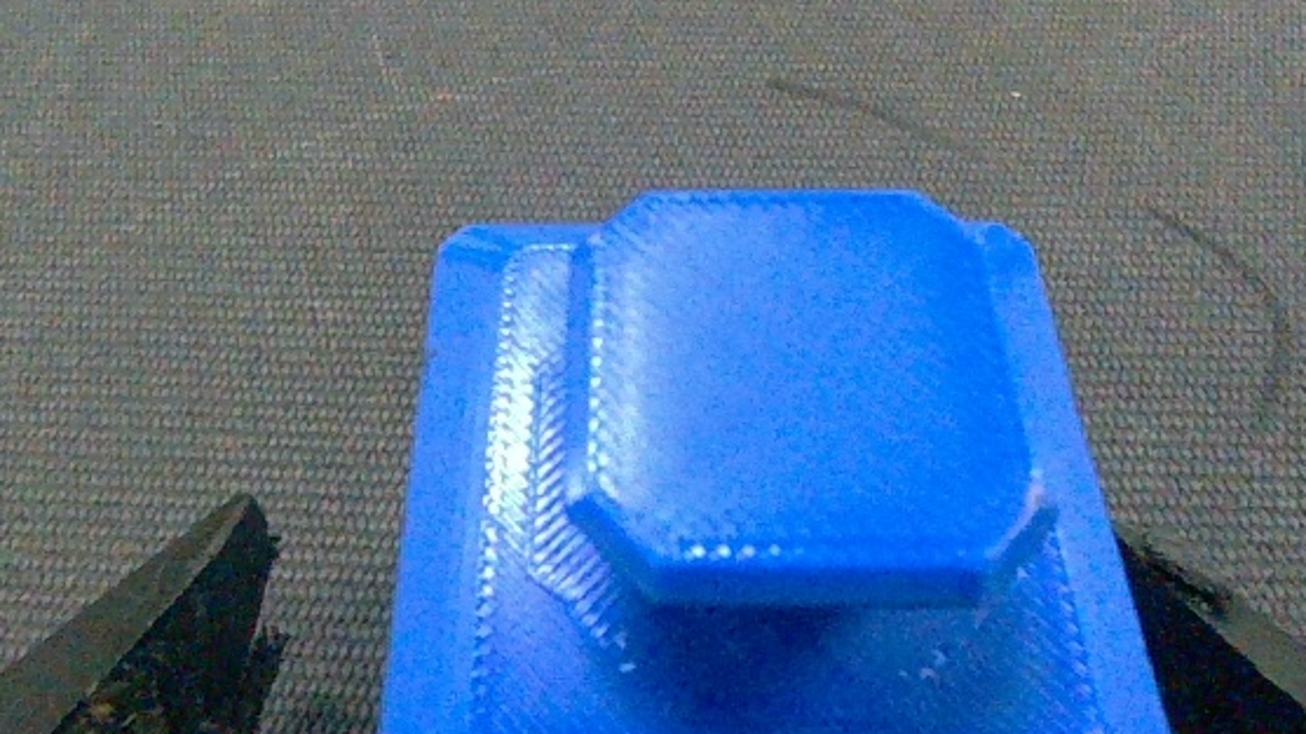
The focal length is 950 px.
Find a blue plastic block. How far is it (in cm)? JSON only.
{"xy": [763, 585], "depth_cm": 5.3}
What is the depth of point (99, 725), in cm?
6.8
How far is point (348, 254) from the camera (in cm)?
15.1
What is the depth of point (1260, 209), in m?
0.155
